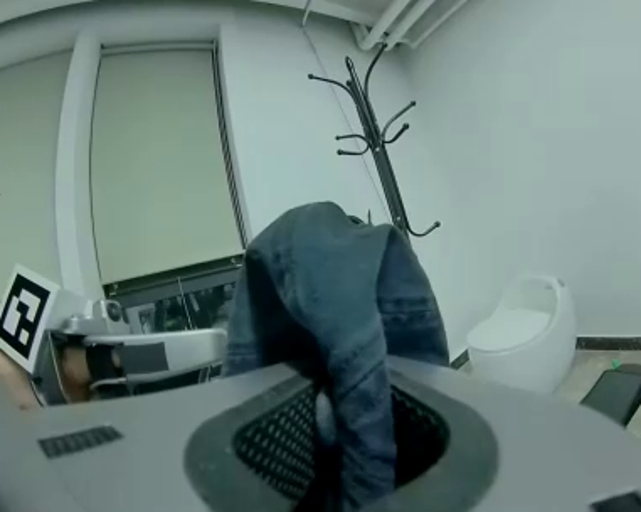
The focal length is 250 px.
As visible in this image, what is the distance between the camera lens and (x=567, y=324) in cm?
94.6

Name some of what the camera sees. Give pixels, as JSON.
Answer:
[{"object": "fabric", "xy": [347, 430]}]

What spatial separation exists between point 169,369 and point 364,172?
4.913ft

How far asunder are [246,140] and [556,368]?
2.019m

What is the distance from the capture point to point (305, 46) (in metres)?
1.414

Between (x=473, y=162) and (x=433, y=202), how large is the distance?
425 millimetres

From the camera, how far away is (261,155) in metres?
1.238

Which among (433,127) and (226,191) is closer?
(226,191)

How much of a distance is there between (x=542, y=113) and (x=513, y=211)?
64.7 cm

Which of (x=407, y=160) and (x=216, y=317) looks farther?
(x=407, y=160)

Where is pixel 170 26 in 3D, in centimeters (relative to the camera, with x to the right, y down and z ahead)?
(-95.4, -135.4, 107.8)

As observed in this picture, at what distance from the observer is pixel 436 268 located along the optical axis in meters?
1.640

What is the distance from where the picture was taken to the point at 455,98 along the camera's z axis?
1515mm

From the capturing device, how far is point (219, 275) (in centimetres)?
133.9

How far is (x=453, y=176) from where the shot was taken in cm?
174.3

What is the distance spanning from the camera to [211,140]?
130.2 cm

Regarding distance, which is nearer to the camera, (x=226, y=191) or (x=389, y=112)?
(x=226, y=191)

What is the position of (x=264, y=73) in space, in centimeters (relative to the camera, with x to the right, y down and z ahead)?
(-35.1, -107.1, 128.0)
